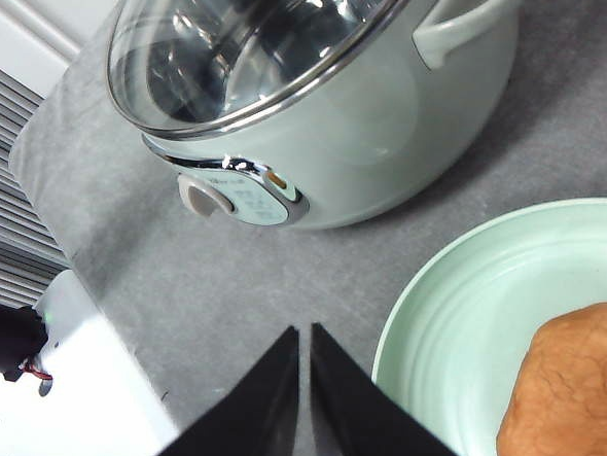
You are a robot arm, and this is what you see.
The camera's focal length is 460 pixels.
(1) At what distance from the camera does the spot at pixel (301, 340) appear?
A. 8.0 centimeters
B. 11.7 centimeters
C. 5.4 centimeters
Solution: B
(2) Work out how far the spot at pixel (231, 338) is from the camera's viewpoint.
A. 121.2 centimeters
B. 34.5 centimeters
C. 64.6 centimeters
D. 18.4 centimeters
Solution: B
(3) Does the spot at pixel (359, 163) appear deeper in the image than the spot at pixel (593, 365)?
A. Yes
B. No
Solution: A
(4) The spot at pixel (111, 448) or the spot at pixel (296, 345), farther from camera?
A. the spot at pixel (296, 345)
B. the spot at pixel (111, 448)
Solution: B
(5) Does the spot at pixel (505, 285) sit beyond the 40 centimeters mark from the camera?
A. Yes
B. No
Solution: B
